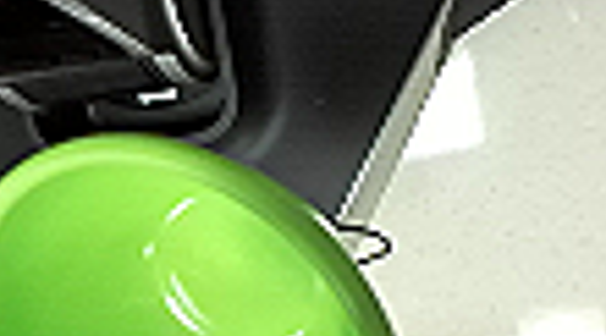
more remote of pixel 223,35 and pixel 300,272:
Pixel 223,35
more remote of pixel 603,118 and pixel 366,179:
Pixel 603,118
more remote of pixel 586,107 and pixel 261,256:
Pixel 586,107
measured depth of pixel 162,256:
0.170 metres
